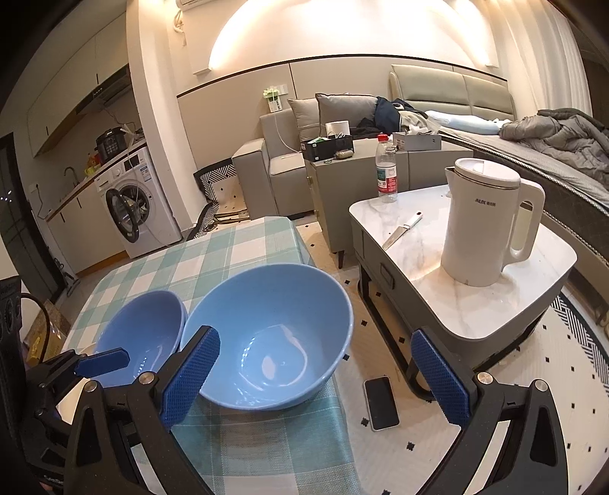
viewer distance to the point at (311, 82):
1.57 meters
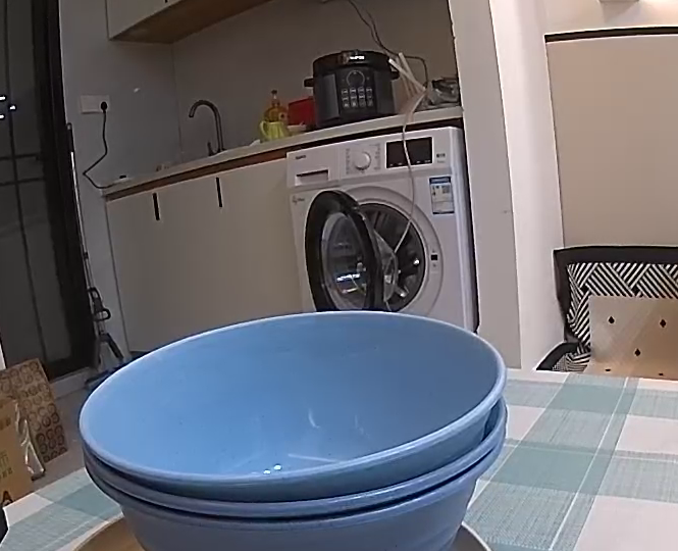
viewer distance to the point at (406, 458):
0.17 meters
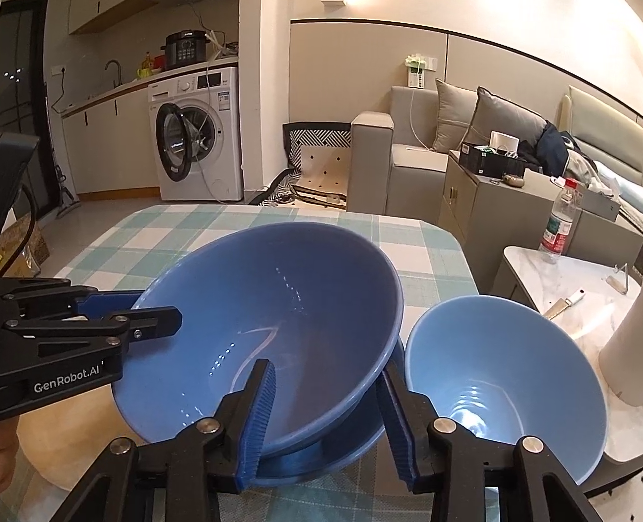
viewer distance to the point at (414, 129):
1.73 meters
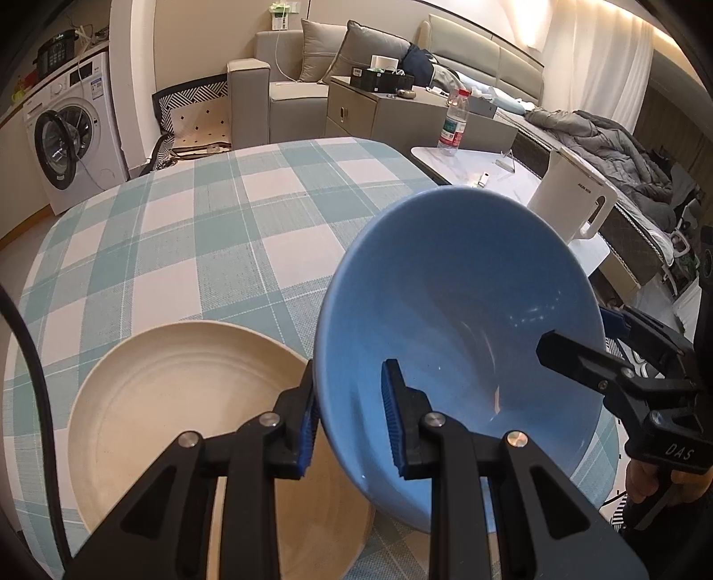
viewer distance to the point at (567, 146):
1.34 meters
